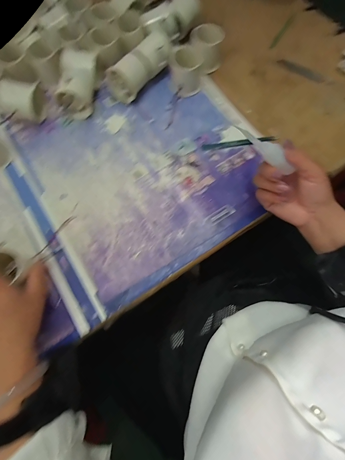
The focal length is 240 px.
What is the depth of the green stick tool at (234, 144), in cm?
39.9
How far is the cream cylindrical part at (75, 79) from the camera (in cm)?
40.1
